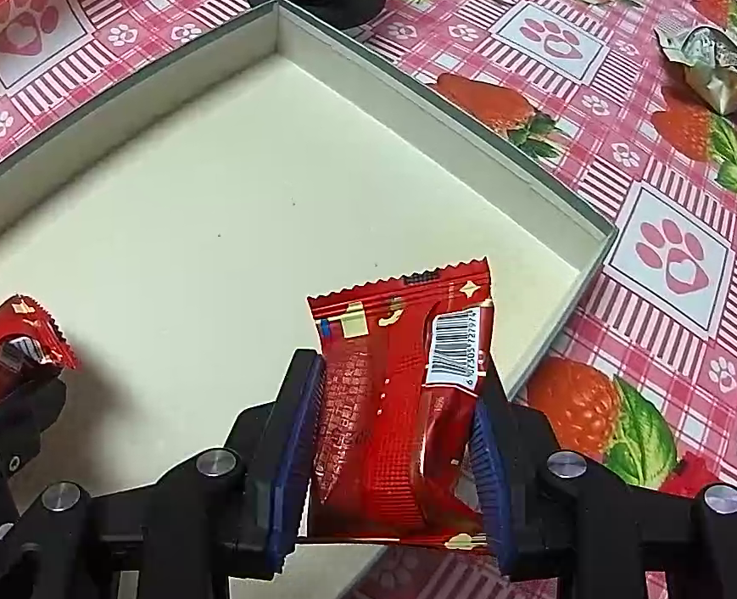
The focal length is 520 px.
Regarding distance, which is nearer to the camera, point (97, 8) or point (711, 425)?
point (711, 425)

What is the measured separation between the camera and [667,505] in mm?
71

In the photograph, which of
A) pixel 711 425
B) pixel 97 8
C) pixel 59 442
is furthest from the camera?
pixel 97 8

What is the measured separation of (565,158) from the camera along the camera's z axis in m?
0.260

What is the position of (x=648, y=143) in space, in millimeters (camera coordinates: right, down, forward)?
(170, -90, 275)

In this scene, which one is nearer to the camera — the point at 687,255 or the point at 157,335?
the point at 157,335

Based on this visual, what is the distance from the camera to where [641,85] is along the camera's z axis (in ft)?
0.991

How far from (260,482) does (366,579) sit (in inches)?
4.46

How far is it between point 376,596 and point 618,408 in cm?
12.3

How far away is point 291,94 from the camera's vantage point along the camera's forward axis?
0.256 meters

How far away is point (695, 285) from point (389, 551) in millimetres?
196

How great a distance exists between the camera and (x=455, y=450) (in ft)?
0.322

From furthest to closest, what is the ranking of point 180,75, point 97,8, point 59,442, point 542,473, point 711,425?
1. point 97,8
2. point 180,75
3. point 711,425
4. point 59,442
5. point 542,473

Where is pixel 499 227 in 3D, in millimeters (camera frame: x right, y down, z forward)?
(60, -32, 233)

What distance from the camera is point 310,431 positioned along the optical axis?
0.098 meters

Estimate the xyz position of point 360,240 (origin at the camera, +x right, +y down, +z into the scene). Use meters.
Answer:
(-0.003, -0.025, 0.221)

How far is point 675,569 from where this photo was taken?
0.065 meters

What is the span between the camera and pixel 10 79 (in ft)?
0.749

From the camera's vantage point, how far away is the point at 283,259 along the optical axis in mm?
213

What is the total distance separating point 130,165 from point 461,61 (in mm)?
197

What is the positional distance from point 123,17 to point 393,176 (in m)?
0.203

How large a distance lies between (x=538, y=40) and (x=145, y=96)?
0.252 metres

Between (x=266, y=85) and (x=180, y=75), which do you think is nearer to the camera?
(x=180, y=75)
